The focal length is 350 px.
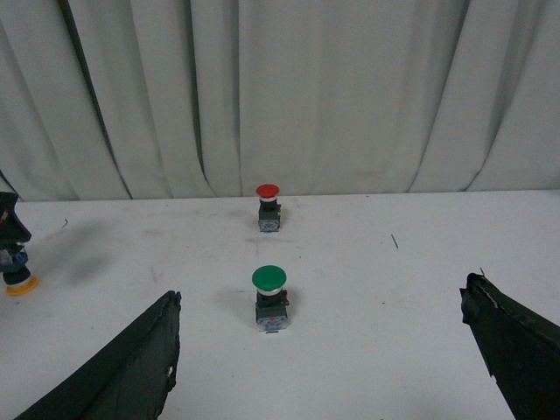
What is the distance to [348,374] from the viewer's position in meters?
0.36

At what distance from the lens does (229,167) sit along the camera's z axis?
0.66 meters

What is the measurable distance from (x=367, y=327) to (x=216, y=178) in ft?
1.32

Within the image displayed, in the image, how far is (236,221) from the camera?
2.054 feet

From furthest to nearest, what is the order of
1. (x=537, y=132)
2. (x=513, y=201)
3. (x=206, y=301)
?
1. (x=513, y=201)
2. (x=537, y=132)
3. (x=206, y=301)

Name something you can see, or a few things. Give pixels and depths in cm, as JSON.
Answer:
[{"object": "yellow button", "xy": [17, 274], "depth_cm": 46.7}]

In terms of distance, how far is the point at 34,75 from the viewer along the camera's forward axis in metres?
0.55

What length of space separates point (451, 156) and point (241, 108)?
388 millimetres

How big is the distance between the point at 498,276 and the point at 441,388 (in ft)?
0.72

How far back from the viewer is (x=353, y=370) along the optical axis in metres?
0.36

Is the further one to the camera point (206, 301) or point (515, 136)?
point (515, 136)

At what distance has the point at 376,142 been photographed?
24.44 inches

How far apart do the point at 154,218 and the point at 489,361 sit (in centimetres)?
62.8

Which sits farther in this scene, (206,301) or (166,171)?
(166,171)

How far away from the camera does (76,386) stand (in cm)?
6.5

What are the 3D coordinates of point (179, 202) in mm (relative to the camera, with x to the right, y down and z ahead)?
(-200, -23, 694)

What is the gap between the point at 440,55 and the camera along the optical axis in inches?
21.23

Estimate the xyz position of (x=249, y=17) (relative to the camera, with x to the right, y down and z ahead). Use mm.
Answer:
(-44, -284, 500)
